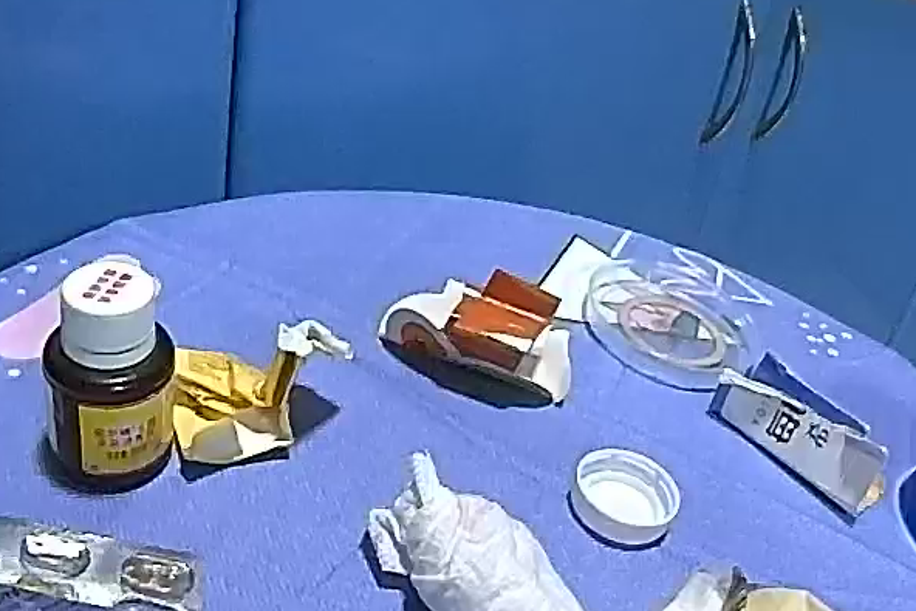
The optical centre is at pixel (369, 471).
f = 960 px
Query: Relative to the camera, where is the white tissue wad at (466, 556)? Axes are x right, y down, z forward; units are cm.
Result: (2.8, 3.8, 28.3)
